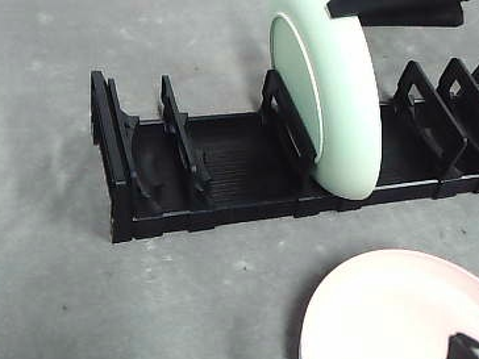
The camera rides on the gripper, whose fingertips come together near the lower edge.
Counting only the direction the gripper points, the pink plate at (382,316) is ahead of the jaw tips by thirty-one centimetres.
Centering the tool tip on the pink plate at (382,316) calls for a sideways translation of twelve centimetres to the right.
